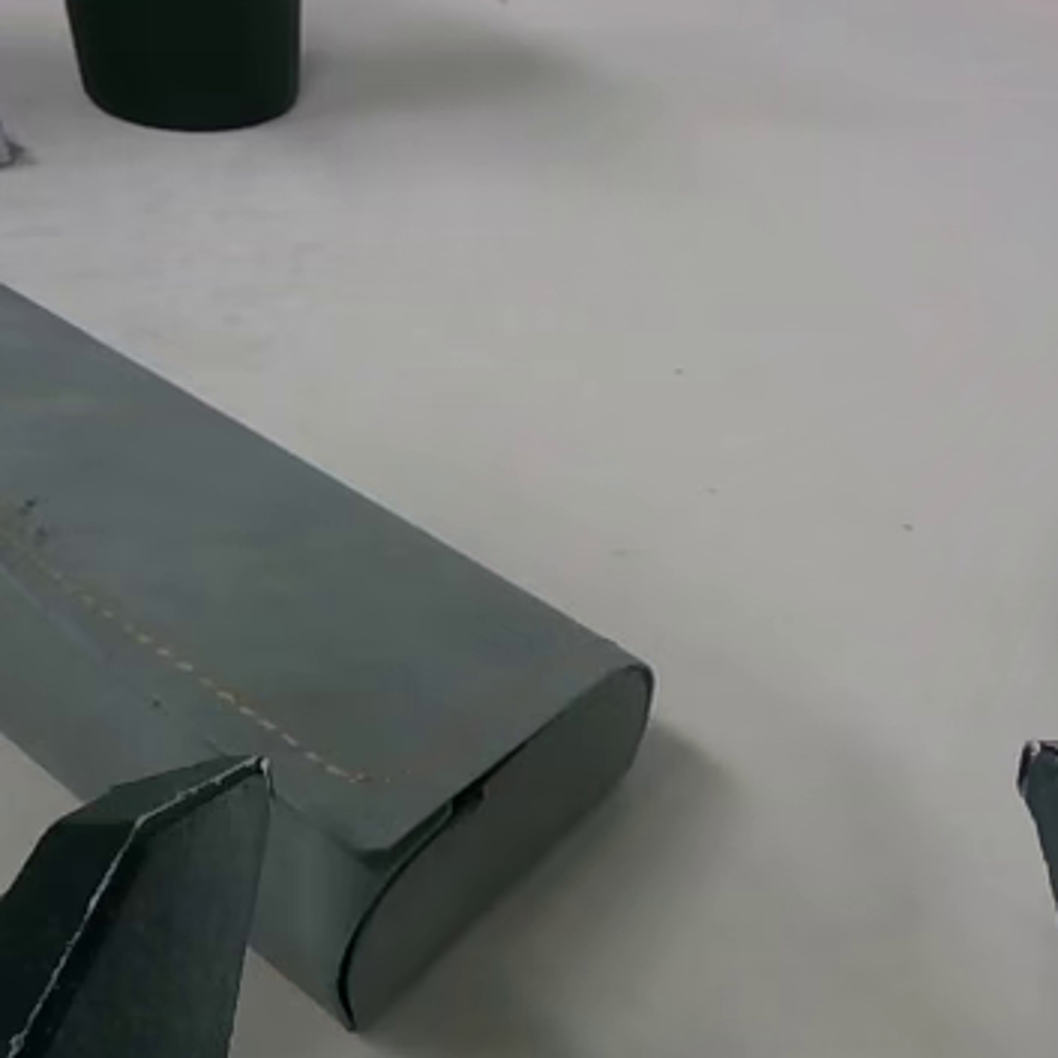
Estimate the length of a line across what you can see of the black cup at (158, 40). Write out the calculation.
Real span: about 5.4 cm
Edge pixels: (76, 40), (298, 40)
Apparent span = 298 - 76 = 222 px
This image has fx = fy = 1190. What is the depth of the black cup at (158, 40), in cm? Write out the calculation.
Distance = focal length * real span / apparent span = 1190 * 5.4 / 222 = 28.9 cm
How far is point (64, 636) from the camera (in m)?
0.14
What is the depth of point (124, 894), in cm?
7.3
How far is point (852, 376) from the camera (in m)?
0.24
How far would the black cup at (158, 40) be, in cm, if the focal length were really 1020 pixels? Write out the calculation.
Distance = focal length * real span / apparent span = 1020 * 5.4 / 222 = 24.8 cm
